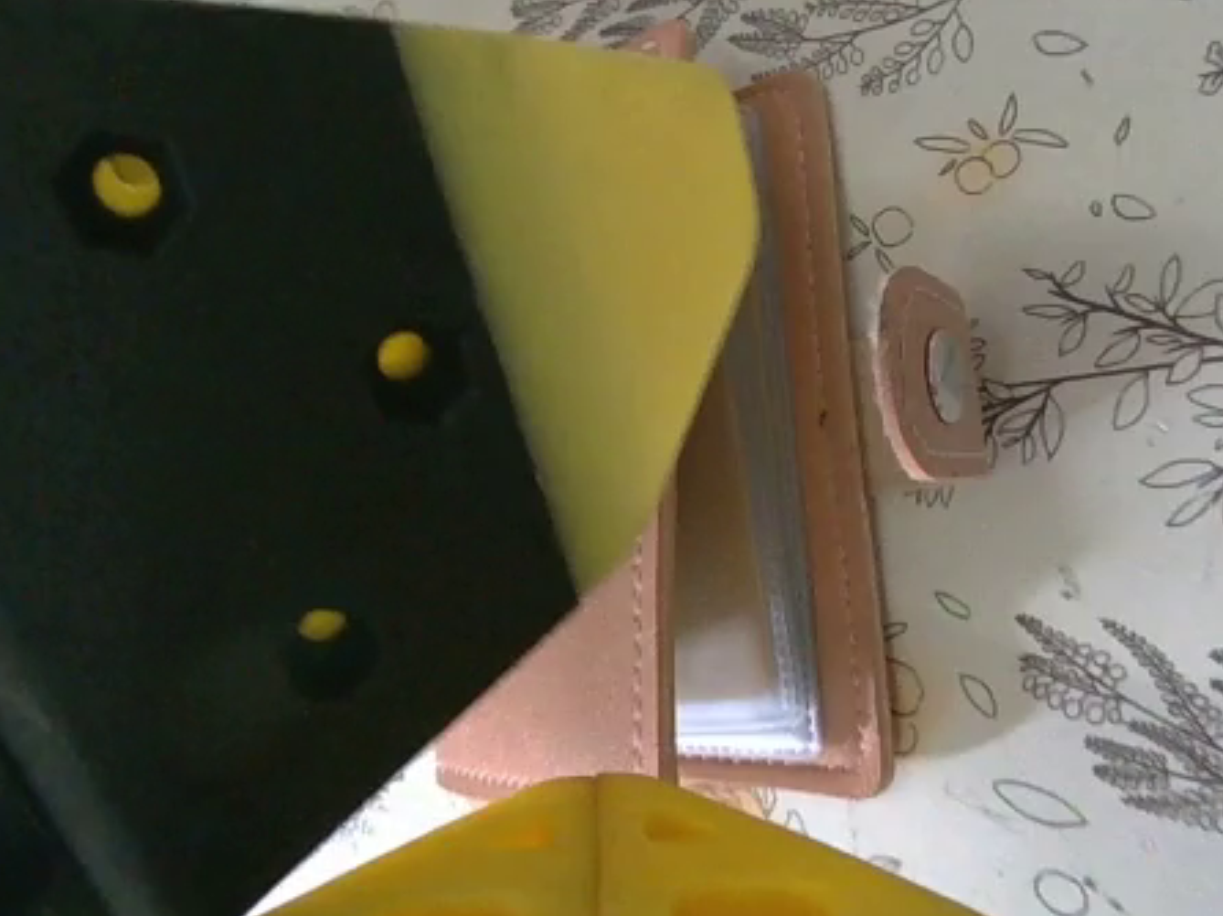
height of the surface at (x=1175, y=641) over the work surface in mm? The surface at (x=1175, y=641) is 0 mm above the work surface.
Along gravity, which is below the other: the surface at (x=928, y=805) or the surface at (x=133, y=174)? Of the surface at (x=928, y=805) and the surface at (x=133, y=174), the surface at (x=928, y=805) is lower.
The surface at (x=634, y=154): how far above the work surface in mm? Relative to the work surface, the height of the surface at (x=634, y=154) is 88 mm.
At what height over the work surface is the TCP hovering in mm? The tool tip's height over the work surface is 69 mm.
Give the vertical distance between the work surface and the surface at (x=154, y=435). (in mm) Relative to the work surface, the height of the surface at (x=154, y=435) is 114 mm.
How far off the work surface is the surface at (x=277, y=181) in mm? The surface at (x=277, y=181) is 111 mm above the work surface.
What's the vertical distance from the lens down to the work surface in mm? The camera is 144 mm above the work surface.
